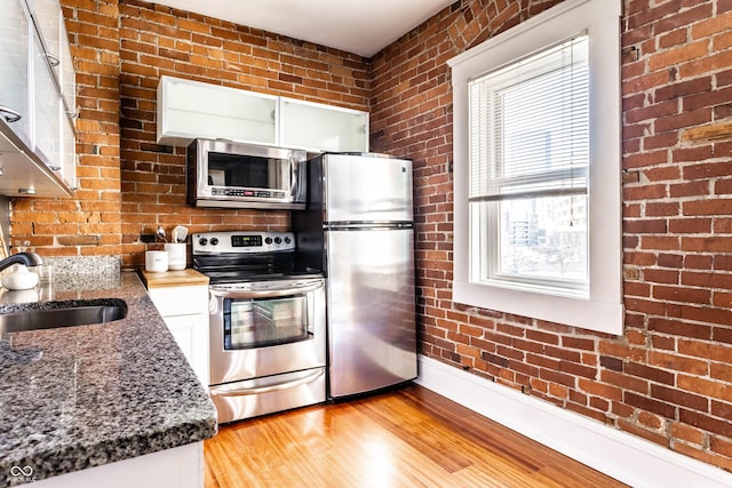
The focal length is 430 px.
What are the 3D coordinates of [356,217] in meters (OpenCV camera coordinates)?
(-0.06, -0.17, 2.83)

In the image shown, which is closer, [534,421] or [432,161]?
[534,421]

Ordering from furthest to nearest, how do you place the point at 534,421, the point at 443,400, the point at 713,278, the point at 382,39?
the point at 382,39 > the point at 443,400 > the point at 534,421 > the point at 713,278

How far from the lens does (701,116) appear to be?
163 centimetres

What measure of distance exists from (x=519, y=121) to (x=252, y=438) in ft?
7.58

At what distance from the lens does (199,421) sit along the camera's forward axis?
601 millimetres

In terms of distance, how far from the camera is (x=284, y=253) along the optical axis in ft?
10.6

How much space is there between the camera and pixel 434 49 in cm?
297

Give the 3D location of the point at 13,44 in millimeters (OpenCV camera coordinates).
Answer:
(-770, -437, 935)

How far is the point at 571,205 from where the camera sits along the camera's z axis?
7.11 feet

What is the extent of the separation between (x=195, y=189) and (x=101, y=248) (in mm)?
643

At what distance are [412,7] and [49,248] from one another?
8.76 feet

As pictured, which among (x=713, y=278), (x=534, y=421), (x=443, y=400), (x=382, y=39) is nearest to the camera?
(x=713, y=278)

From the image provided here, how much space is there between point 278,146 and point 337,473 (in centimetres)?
201

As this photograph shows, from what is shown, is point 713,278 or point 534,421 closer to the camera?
point 713,278

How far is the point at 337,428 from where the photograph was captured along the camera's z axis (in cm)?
242

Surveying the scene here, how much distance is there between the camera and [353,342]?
2822 millimetres

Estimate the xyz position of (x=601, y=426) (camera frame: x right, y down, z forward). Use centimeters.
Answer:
(109, 85, 198)

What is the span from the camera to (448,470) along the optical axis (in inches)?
77.9

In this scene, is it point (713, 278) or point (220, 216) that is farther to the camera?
point (220, 216)

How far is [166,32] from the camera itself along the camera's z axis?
9.51 feet

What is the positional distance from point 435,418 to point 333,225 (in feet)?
4.36

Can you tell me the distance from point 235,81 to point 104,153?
106 cm
